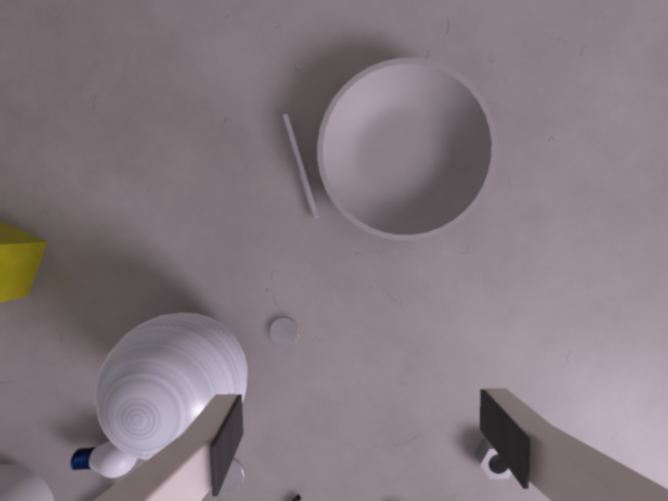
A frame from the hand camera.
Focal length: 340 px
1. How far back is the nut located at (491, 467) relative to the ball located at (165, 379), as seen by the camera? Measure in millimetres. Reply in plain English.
The nut located at (491, 467) is 64 millimetres farther back.
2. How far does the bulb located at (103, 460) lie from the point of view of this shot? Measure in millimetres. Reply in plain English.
Its depth is about 198 millimetres.
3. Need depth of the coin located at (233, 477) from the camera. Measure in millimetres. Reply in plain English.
I'd estimate 218 millimetres.
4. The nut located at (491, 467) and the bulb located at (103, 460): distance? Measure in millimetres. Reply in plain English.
It's about 232 millimetres.
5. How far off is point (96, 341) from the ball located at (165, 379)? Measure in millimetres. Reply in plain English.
They're about 103 millimetres apart.
